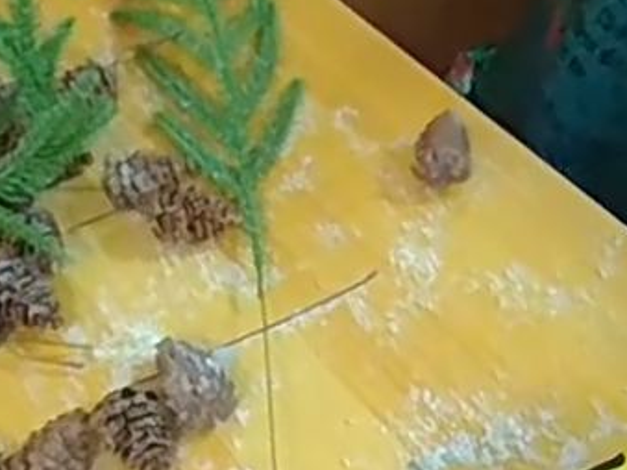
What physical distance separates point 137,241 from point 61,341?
2.09 inches

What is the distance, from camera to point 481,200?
1.399ft

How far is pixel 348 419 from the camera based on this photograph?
14.75 inches

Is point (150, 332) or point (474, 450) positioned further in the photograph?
point (150, 332)

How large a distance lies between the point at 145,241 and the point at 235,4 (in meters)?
0.13

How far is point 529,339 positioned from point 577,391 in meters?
0.03

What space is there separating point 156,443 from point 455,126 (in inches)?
6.92

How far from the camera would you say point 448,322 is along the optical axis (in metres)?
0.40

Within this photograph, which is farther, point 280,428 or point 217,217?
point 217,217

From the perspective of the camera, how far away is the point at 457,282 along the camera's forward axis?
405 millimetres

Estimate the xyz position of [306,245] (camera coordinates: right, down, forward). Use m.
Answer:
(-0.003, 0.004, 0.422)

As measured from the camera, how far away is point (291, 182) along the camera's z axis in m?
0.44

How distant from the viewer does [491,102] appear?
84.1 centimetres

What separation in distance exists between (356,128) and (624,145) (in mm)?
211

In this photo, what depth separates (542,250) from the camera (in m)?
0.41

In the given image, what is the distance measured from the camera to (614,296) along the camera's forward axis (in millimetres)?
394

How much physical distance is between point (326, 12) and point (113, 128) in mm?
112

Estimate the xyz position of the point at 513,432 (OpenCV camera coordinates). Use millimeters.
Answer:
(71, 70, 365)

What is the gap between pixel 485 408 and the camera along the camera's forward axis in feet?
1.22

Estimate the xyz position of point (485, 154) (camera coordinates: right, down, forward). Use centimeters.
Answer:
(7.2, -3.3, 44.1)

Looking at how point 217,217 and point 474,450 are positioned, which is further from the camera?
point 217,217
